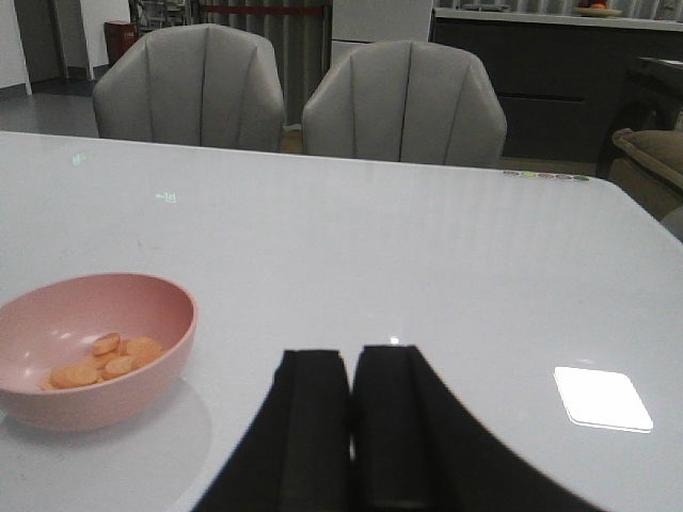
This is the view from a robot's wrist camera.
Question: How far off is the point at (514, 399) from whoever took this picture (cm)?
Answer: 37.9 centimetres.

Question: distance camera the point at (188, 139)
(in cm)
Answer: 136.1 centimetres.

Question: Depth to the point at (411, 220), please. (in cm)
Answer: 66.8 centimetres.

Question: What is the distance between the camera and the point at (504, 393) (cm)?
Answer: 38.5 centimetres.

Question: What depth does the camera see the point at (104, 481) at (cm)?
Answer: 30.2 centimetres.

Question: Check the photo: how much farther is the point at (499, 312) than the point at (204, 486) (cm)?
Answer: 18.2 centimetres.

